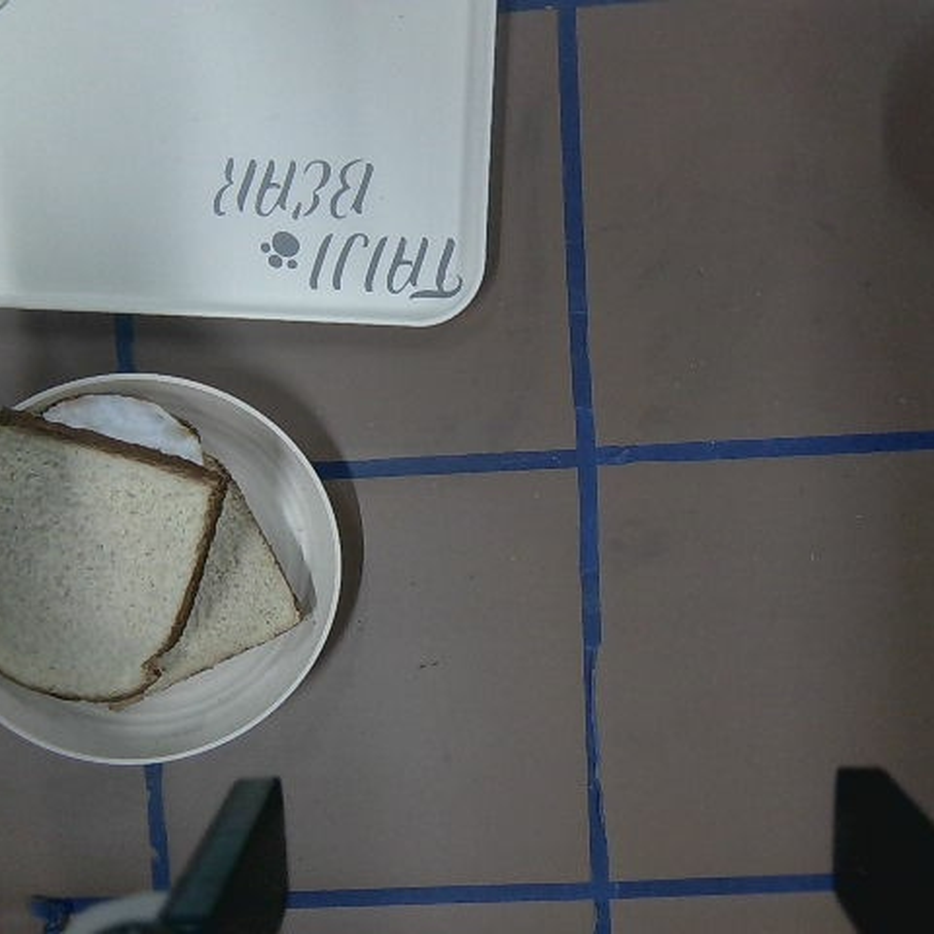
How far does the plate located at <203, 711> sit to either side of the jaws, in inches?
left by 6.4in

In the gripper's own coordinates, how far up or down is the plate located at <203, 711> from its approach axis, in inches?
down by 4.1in

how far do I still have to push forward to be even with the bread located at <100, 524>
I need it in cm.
~28.5cm

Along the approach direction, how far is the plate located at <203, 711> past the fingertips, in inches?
~12.0in

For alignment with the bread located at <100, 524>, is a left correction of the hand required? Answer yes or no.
yes

